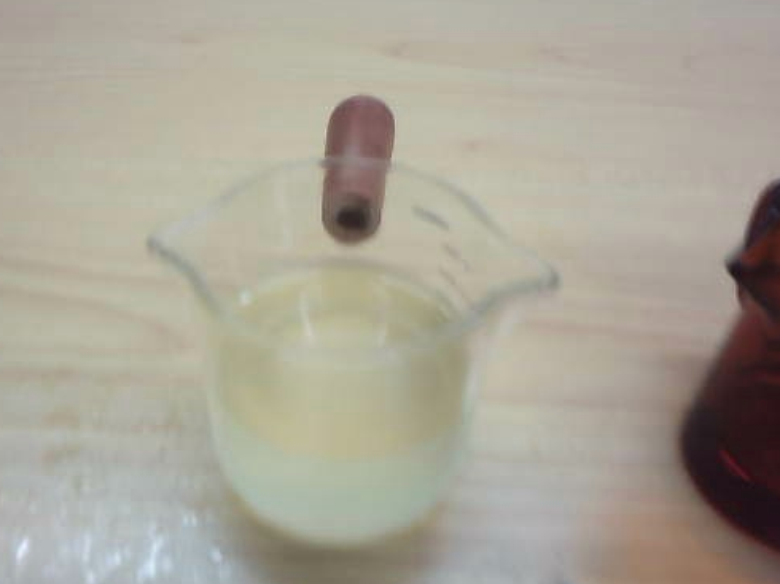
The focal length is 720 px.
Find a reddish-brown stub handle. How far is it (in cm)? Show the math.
Pixel: (360, 131)
Edge pixels: (326, 166), (385, 172)
Span in pixels = sqrt((385 - 326)**2 + (172 - 166)**2) = 59 px
Physical span ~ 1.5 cm
Depth = focal length * physical span / span in pixels = 720 * 1.5 / 59 = 18.3 cm
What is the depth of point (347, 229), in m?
0.173
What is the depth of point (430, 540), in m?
0.153
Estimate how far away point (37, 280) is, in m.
0.213
